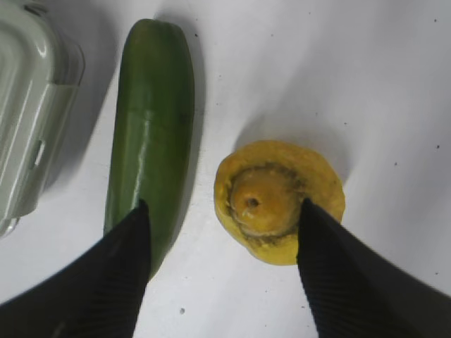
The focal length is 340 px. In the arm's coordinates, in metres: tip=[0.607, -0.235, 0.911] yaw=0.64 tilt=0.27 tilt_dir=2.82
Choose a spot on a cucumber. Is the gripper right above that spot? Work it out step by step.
Cucumber: pixel (151, 127)
Where the gripper would land: (231, 205)
Offset right in the picture ≈ -0.051 m
Offset up in the picture ≈ 0.027 m
Picture right, in the arm's axes = (cos(yaw), sin(yaw)) = (cos(0.64), sin(0.64)) = (0.802, 0.597)
Picture up, in the arm's axes = (-sin(yaw), cos(yaw)) = (-0.597, 0.802)
Move = offset right · picture right + offset up · picture up = -0.051 · (0.802, 0.597) + 0.027 · (-0.597, 0.802) = (-0.057, -0.009) m
Goal = tip + move = (0.607, -0.235) + (-0.057, -0.009) = (0.550, -0.244) m
Distance to move = √((-0.057)² + (-0.009)²) = 0.058 m
Lined up (within 0.02 m)? 0.058 ≥ 0.02, so no
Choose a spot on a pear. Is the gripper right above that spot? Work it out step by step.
Pear: pixel (278, 199)
Where the gripper would land: (231, 205)
Offset right in the picture ≈ 0.020 m
Offset up in the picture ≈ 0.003 m
Picture right, in the arm's axes = (cos(yaw), sin(yaw)) = (cos(0.64), sin(0.64)) = (0.802, 0.597)
Picture up, in the arm's axes = (-sin(yaw), cos(yaw)) = (-0.597, 0.802)
Move = offset right · picture right + offset up · picture up = 0.020 · (0.802, 0.597) + 0.003 · (-0.597, 0.802) = (0.014, 0.014) m
Goal = tip + move = (0.607, -0.235) + (0.014, 0.014) = (0.621, -0.221) m
Distance to move = √(0.014² + 0.014²) = 0.01980 m
Lined up (within 0.02 m)? 0.01980 < 0.02, so yes
